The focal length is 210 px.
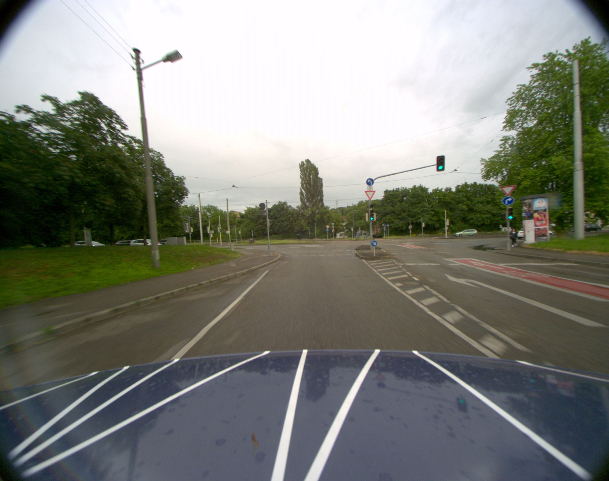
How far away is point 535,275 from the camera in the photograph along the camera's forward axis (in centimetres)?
801

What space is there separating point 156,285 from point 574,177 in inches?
1096

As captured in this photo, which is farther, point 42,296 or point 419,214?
point 419,214

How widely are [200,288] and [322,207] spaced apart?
55.2 metres

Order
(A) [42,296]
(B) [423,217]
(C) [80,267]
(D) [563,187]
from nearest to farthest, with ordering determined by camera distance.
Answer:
1. (A) [42,296]
2. (C) [80,267]
3. (D) [563,187]
4. (B) [423,217]

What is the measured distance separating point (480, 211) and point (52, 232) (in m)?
71.6

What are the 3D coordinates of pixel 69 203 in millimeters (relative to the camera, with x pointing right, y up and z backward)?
(-11956, 2008, -10826)

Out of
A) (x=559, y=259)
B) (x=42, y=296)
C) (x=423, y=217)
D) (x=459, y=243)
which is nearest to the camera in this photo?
(x=42, y=296)

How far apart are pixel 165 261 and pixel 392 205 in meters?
55.3

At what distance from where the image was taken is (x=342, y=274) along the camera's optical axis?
9.45 m

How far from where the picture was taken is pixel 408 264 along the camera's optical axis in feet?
38.1

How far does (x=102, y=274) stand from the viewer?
805 cm

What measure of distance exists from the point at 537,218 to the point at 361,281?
1881 cm

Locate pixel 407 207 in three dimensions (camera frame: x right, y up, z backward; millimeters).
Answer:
(25877, 9039, -54165)

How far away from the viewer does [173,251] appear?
43.7ft

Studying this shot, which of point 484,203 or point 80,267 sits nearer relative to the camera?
point 80,267

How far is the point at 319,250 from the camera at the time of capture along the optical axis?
891 inches

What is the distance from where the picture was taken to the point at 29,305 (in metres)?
5.51

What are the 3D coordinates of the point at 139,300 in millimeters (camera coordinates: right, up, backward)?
(-4502, -1573, -5794)

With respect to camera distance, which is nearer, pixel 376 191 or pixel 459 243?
pixel 376 191

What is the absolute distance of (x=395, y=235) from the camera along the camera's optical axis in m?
46.1

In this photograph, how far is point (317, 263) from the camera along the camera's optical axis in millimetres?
12925

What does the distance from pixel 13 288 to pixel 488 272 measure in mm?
15898
